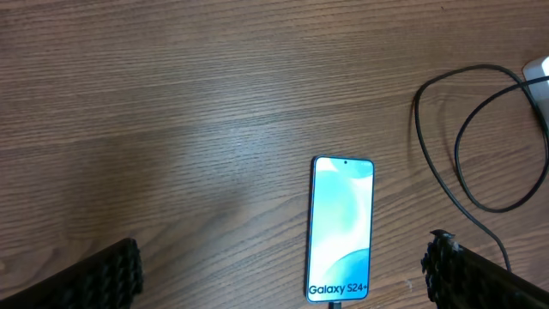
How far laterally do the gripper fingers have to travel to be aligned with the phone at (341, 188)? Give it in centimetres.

right: 7.4

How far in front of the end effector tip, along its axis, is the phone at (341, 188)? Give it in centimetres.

19.0

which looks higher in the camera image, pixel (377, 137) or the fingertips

pixel (377, 137)

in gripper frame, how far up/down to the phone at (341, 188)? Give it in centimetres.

down: 9.7

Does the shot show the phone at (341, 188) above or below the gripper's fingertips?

above

